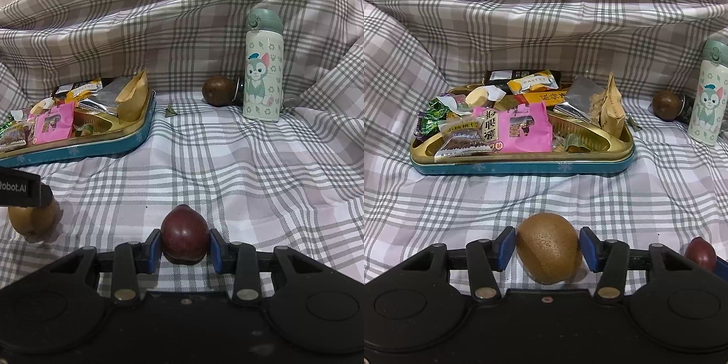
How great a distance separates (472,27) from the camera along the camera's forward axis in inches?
9.98

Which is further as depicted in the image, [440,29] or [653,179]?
[440,29]

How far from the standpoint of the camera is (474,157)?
233 mm

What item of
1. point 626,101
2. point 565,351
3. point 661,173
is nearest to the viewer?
point 565,351

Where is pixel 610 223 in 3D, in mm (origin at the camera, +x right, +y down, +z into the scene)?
(67, 43, 206)

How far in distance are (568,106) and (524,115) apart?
0.06 meters

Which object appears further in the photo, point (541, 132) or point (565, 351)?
point (541, 132)

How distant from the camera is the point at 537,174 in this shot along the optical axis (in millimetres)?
247

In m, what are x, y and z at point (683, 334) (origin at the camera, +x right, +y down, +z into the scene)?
(0.037, 0.041, 0.035)

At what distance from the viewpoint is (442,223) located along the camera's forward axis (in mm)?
203

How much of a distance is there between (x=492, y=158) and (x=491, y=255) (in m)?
0.15

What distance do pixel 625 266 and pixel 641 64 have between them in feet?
1.21

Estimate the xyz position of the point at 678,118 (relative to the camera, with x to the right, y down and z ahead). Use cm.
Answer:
(26.4, -12.7, 34.4)

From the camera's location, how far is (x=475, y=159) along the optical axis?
0.23 meters

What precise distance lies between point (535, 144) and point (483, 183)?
0.250 feet

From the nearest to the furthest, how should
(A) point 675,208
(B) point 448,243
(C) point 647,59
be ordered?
(B) point 448,243 → (A) point 675,208 → (C) point 647,59

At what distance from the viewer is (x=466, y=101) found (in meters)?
0.29

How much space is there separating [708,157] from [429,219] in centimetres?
41.5

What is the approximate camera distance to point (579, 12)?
23.1 centimetres

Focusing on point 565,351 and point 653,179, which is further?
point 653,179

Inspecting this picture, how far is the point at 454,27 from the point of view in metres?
0.26

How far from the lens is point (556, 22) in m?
0.24

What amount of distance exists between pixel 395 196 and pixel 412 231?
0.234 feet
